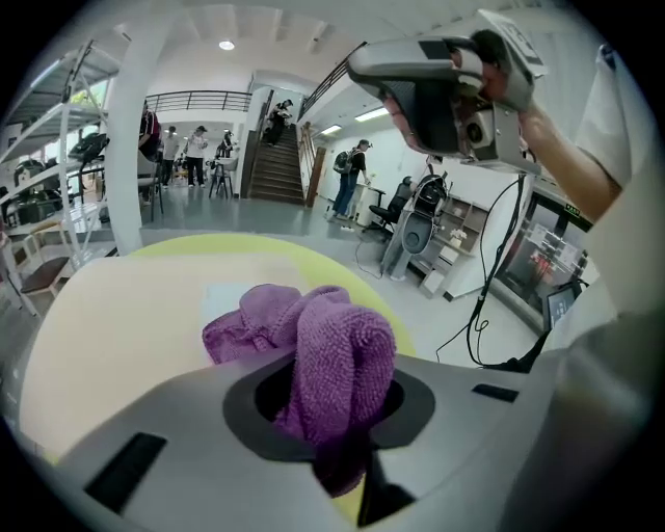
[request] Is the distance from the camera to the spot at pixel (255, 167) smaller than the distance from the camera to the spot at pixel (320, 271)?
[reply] No
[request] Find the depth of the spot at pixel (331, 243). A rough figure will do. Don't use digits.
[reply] Six feet
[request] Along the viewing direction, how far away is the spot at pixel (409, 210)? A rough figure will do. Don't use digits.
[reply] Five feet
